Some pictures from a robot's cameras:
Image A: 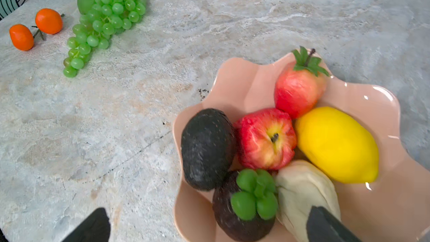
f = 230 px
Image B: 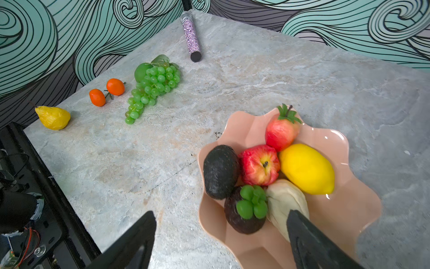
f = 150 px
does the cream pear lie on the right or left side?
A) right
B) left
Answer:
A)
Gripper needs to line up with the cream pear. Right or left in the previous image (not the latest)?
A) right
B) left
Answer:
A)
